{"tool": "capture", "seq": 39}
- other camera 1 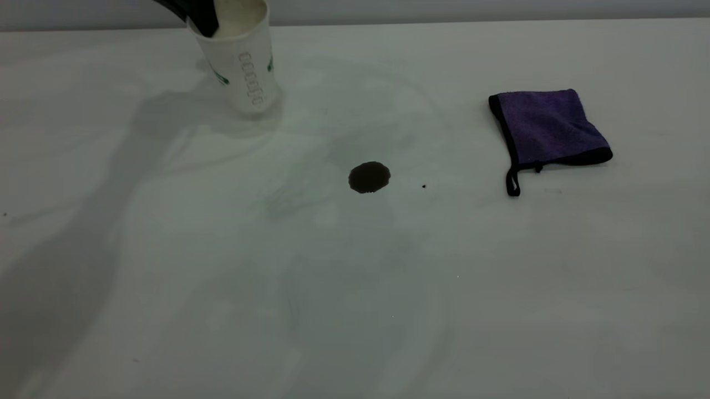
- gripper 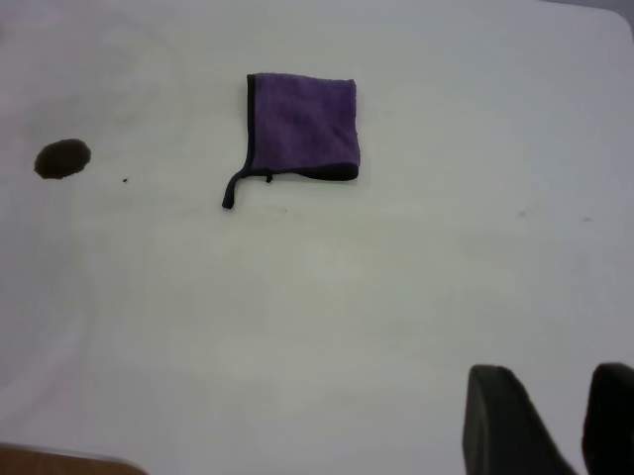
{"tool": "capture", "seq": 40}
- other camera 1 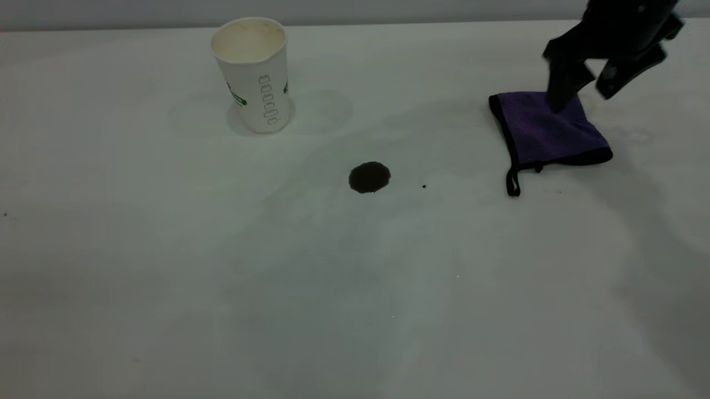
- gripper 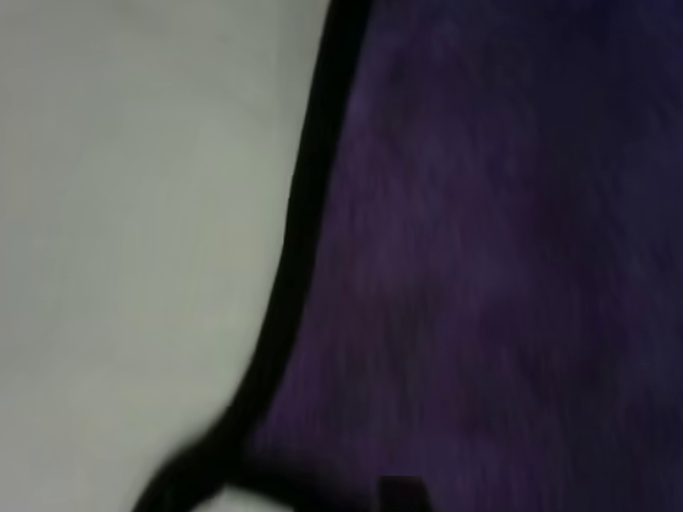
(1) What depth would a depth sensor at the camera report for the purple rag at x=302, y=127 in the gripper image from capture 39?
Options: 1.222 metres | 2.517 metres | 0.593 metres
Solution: 0.593 metres
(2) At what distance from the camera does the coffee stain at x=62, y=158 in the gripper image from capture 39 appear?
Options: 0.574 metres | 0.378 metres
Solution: 0.574 metres
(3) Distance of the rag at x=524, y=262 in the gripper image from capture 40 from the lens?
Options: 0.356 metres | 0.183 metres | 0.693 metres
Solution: 0.183 metres
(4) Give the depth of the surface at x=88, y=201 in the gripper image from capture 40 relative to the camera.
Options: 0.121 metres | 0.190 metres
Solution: 0.190 metres
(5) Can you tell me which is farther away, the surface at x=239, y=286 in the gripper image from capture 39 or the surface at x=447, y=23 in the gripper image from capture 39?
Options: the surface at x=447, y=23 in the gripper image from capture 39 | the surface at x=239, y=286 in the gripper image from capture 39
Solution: the surface at x=447, y=23 in the gripper image from capture 39
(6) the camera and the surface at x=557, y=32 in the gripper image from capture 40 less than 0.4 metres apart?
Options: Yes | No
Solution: Yes
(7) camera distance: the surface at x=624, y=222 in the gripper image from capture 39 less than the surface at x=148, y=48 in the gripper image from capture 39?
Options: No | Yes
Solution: Yes
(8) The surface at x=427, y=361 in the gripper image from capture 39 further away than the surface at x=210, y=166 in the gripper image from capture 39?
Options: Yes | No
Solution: No
